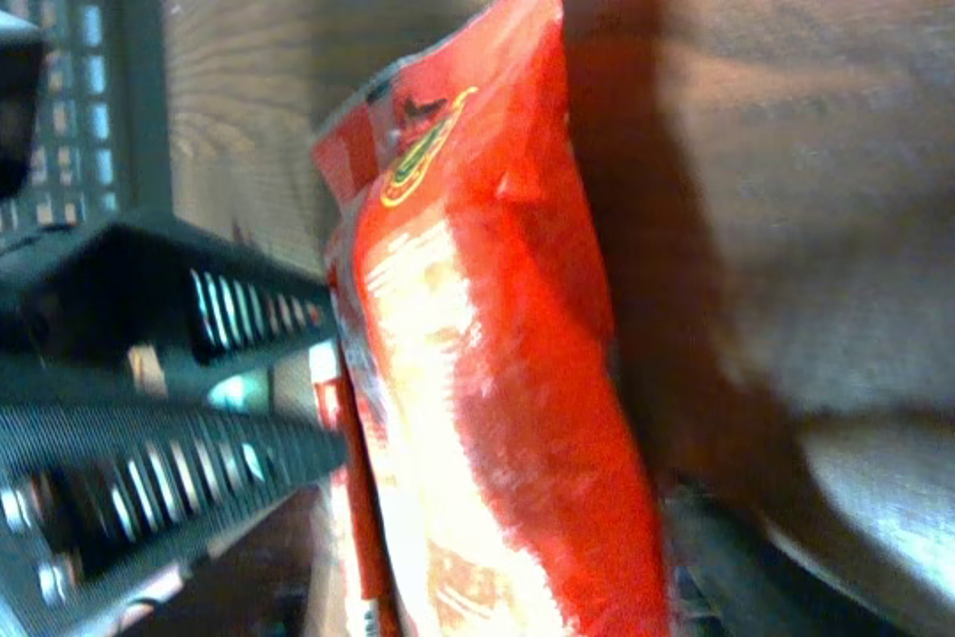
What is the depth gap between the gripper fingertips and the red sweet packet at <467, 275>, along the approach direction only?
0.012 m

